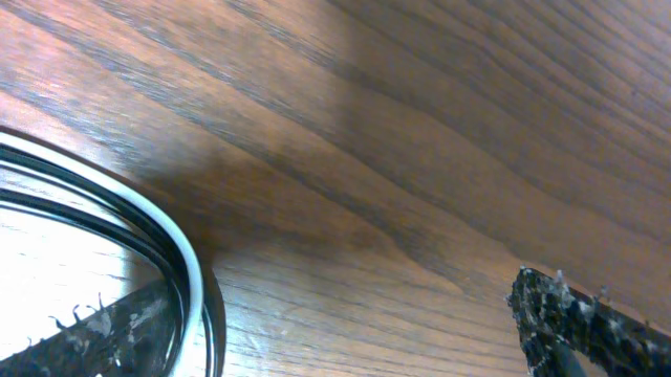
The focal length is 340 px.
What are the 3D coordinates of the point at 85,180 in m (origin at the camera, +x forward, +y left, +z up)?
(0.088, 0.064, 0.002)

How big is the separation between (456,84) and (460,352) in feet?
0.322

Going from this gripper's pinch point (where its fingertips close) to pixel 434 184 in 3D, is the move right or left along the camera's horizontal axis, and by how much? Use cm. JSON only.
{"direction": "right", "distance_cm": 3.4}

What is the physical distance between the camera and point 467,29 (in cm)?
10.7

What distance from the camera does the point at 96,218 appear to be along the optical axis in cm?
9.0

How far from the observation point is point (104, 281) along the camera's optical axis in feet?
0.305

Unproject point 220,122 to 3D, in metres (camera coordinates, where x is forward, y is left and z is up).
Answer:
(0.094, 0.031, 0.018)

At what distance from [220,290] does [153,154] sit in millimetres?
44

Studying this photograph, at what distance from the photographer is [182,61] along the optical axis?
8.9 cm

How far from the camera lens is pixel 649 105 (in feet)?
0.431

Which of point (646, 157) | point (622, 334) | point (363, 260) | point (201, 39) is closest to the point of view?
point (622, 334)

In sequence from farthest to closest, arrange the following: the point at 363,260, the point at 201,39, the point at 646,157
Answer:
the point at 646,157 > the point at 363,260 > the point at 201,39

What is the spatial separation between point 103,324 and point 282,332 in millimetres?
52

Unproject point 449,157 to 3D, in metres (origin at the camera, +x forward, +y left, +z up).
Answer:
(0.113, -0.039, 0.010)

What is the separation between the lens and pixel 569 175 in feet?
0.418

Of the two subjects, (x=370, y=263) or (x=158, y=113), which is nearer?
(x=158, y=113)

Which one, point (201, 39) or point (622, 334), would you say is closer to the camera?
point (622, 334)

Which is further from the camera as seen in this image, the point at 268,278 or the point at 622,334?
the point at 268,278

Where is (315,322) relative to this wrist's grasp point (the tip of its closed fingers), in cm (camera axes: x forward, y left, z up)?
(1.6, 0.6, -0.9)

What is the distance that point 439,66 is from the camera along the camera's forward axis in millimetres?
107

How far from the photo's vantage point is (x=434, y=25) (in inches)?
4.12

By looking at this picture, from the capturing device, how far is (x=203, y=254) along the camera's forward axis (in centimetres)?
9.9

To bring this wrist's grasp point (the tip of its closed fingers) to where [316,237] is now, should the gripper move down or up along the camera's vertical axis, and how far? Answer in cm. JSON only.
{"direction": "up", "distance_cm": 1.9}

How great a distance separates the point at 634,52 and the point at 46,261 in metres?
0.204

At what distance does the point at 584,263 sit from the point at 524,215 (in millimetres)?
39

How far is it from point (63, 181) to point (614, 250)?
19.6cm

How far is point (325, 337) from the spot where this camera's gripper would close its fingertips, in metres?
0.024
